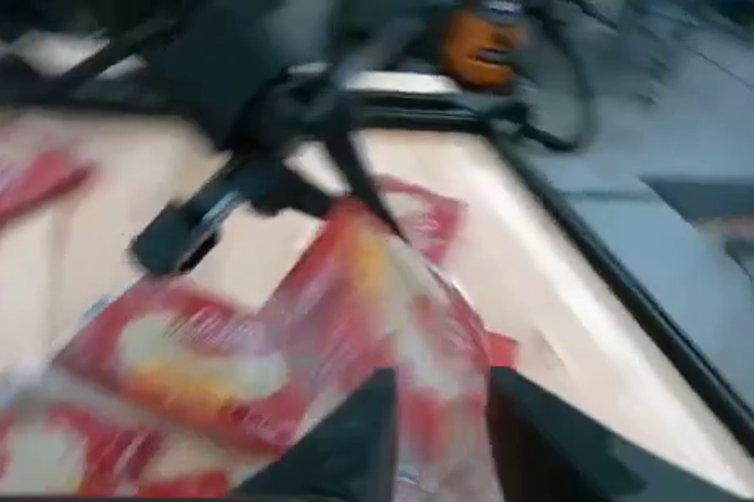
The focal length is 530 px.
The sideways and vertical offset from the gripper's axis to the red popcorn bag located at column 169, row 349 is 15.6 centimetres left and 10.0 centimetres down.
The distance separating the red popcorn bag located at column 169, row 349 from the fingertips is 28.7 centimetres.
